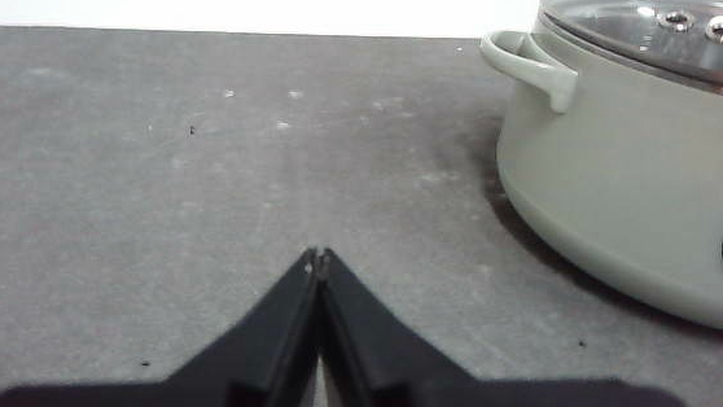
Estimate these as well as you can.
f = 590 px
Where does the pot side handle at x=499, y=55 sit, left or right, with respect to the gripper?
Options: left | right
right
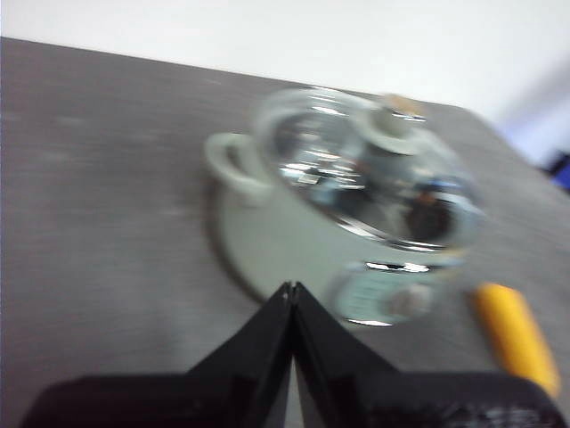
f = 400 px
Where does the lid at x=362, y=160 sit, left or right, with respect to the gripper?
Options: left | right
right
